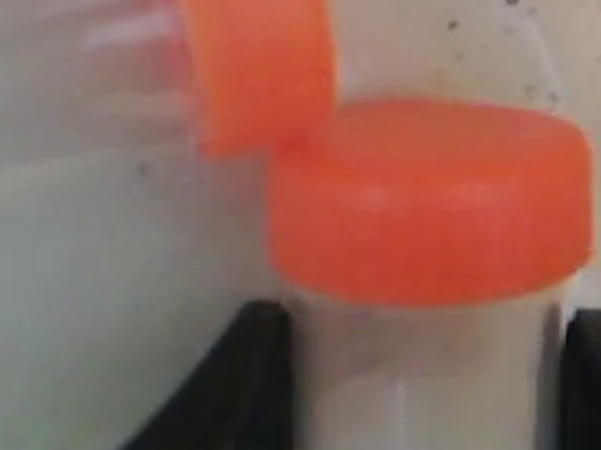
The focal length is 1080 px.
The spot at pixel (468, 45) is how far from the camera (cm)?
Around 13.0 centimeters.
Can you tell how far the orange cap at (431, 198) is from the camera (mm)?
Close to 94 millimeters.
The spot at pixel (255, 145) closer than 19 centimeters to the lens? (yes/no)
Yes
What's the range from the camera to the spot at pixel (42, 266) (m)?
0.125 meters.
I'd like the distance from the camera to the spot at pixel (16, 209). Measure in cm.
The depth is 12.3 centimeters.
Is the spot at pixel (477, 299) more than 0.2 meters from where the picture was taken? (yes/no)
No
